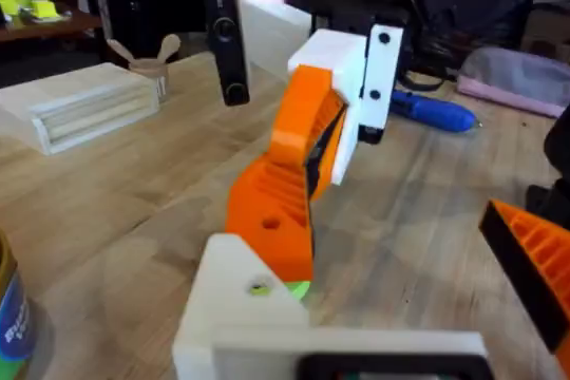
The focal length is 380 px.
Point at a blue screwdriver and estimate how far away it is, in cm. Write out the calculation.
Position in the image: (441, 114)
Endpoints: (432, 126), (438, 100)
Span in the image = sqrt((438 - 432)^2 + (126 - 100)^2) = 27 px
Real span: about 4.5 cm
Depth = focal length * real span / span in the image = 380 * 4.5 / 27 = 63.3 cm
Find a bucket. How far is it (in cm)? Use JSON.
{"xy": [3, 330], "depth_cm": 23.2}
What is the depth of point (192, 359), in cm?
8.9
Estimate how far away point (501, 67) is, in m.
0.795
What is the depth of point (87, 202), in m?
0.437
